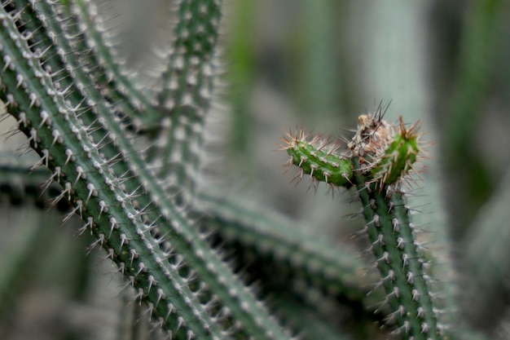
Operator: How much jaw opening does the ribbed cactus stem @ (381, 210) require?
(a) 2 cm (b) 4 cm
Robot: (a) 2 cm
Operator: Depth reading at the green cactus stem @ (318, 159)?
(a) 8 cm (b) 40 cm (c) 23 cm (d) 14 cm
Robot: (b) 40 cm
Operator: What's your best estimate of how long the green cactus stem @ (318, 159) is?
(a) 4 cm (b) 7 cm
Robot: (a) 4 cm
